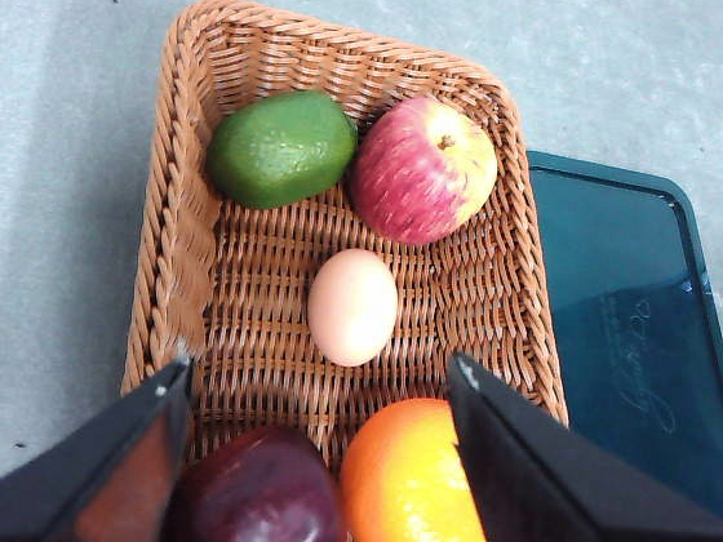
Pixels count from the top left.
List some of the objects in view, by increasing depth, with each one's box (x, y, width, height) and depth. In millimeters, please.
- dark purple fruit: [163, 426, 183, 116]; 214 mm
- orange fruit: [341, 399, 144, 143]; 237 mm
- green avocado: [207, 90, 151, 119]; 277 mm
- brown egg: [307, 249, 91, 117]; 278 mm
- red apple: [350, 98, 147, 147]; 280 mm
- dark teal plastic tray: [529, 152, 194, 363]; 387 mm

